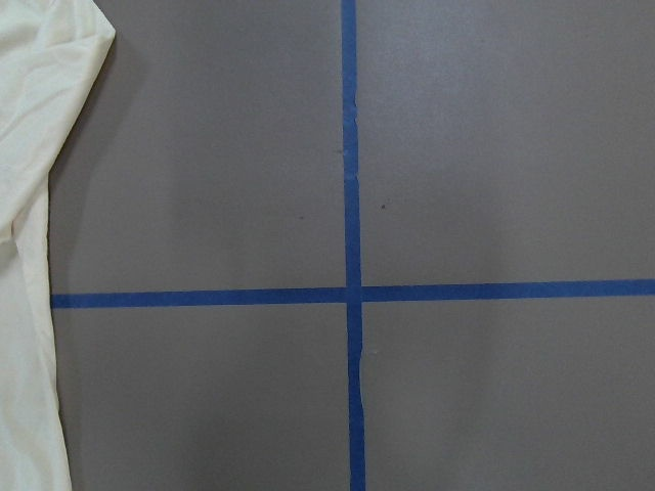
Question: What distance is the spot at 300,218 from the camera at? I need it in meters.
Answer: 0.317 meters

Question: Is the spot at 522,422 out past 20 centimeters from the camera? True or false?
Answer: true

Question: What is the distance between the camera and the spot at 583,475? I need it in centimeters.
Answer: 28.7 centimeters

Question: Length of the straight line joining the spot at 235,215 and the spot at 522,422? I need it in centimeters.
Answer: 22.6 centimeters

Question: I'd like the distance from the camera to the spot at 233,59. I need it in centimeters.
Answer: 33.1 centimeters

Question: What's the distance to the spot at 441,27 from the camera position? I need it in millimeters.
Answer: 321 millimeters

